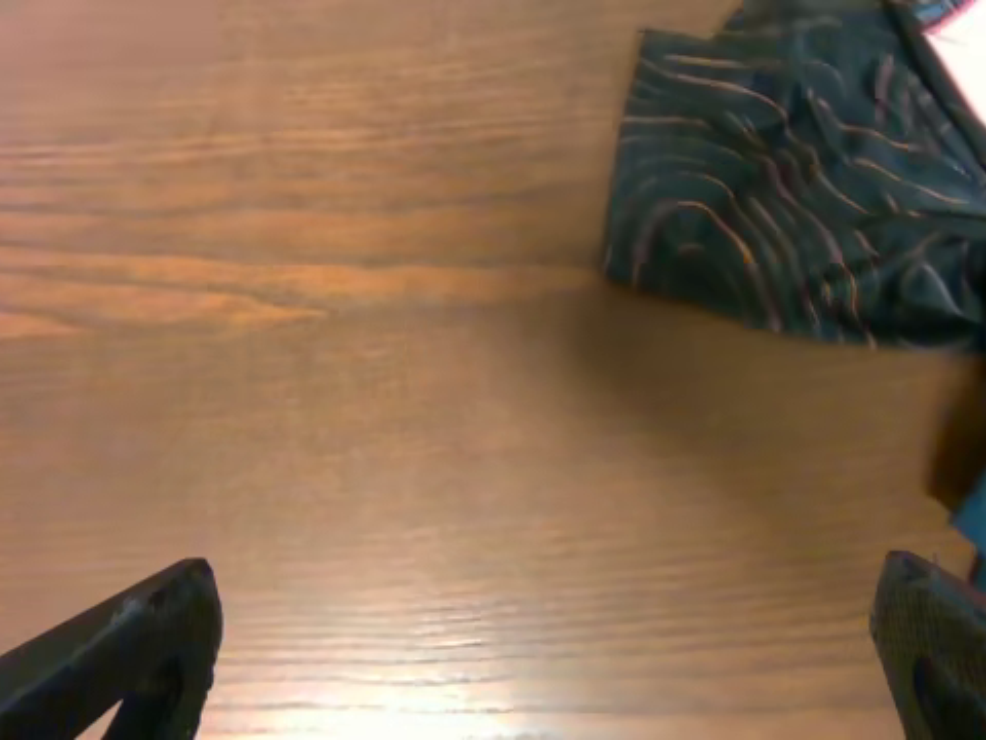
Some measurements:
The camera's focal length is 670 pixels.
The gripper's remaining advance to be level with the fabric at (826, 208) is 20.9 centimeters.
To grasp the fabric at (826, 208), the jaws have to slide right.
